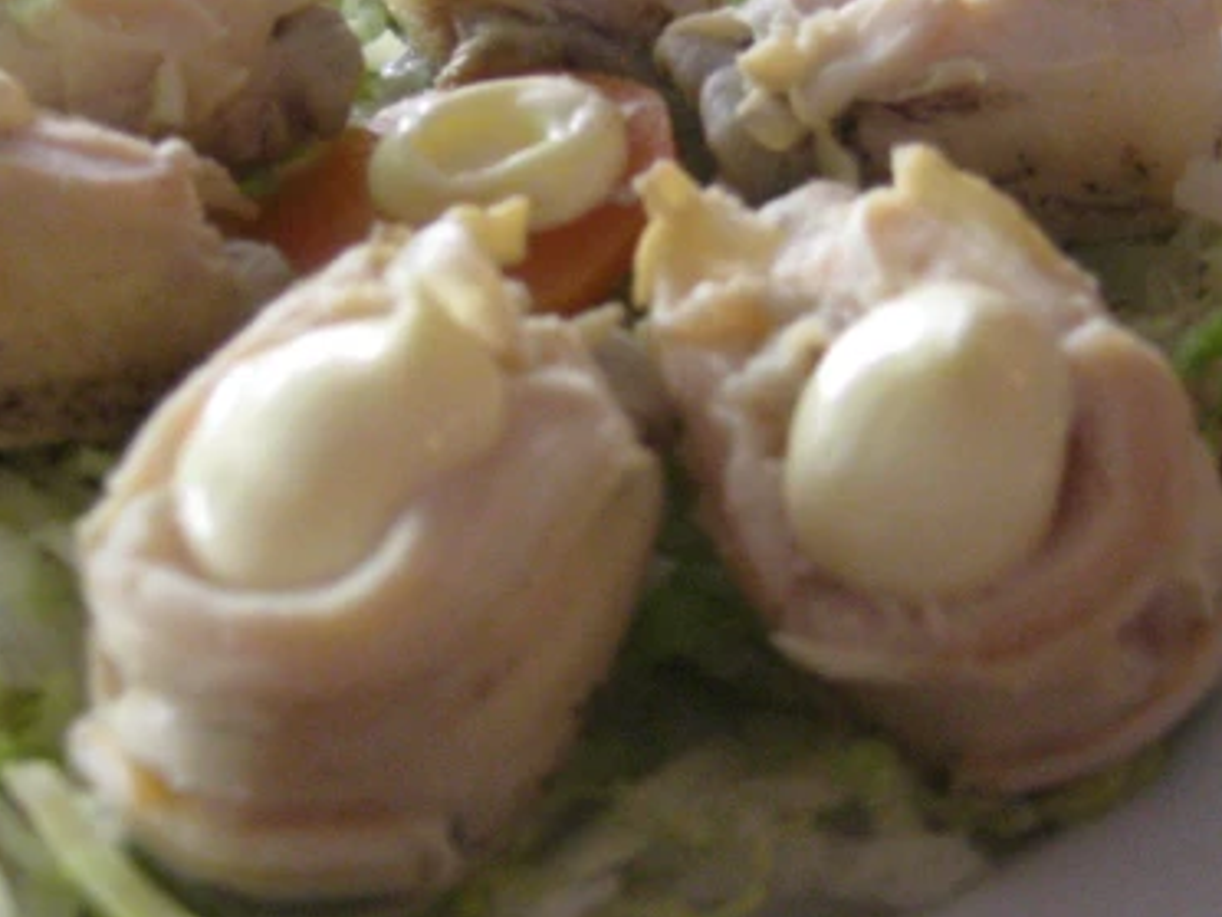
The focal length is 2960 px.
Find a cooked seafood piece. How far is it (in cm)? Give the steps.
Pixel: (359, 580)
Edges: (215, 889), (517, 225)
Apparent span = √((517 - 215)² + (889 - 225)²) = 729 px
Physical span ≈ 6.2 cm
Distance from the camera = focal length · physical span / apparent span = 2960 · 6.2 / 729 = 25.2 cm
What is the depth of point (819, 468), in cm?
26.6
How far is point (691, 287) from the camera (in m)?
0.29
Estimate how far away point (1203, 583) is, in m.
0.27
